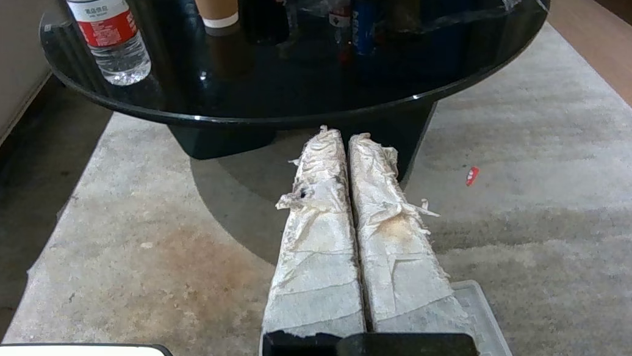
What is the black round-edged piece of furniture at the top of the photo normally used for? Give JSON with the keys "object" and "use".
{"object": "table", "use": "holding drinks and other items on its top"}
What's the depth to the carpet near (529, 223), in cm? A rough figure will do. Format: JSON
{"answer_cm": 86}
Depth estimate for the surface at (584, 352), please. Report lengths in cm. A rough figure will do. Format: JSON
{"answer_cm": 68}
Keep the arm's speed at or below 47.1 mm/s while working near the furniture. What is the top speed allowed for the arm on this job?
47.1 mm/s
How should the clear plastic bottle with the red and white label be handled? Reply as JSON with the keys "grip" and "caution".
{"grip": "hold it around the body with gentle, even pressure", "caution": "squeezing too hard could crush the thin plastic"}
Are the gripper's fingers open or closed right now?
The gripper is closed, or very nearly so, with its two fingers side by side.
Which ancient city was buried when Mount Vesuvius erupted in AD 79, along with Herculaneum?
Pompeii was buried by the eruption.
